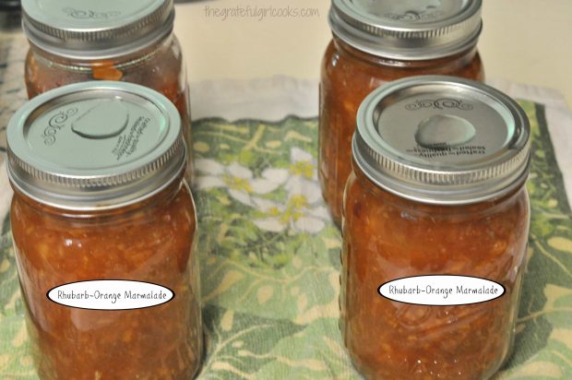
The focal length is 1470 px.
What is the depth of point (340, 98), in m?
0.694
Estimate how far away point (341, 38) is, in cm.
67.8
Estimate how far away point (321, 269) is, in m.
0.699
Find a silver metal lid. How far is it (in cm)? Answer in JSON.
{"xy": [96, 146], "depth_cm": 59.6}
